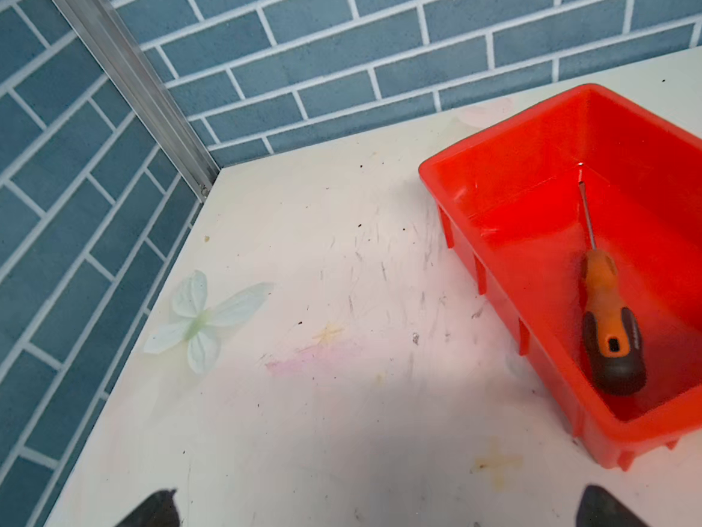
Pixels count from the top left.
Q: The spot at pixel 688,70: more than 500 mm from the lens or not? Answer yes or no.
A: No.
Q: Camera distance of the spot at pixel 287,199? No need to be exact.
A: Looks like 42 cm.
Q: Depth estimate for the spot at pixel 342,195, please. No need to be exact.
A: Maybe 39 cm.
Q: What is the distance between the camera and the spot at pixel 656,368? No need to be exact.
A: It's about 20 cm away.
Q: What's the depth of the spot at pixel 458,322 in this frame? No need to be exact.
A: Maybe 26 cm.
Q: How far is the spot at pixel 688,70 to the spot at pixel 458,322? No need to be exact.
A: Roughly 30 cm.
